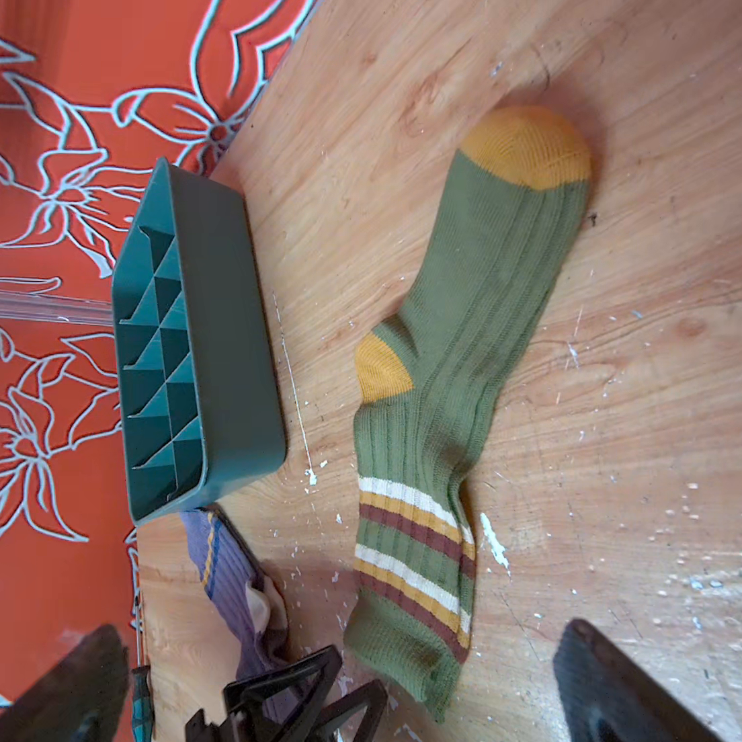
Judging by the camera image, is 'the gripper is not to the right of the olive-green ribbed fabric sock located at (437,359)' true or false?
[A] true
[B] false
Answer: A
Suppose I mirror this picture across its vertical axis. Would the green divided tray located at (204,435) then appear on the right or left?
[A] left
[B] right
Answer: B
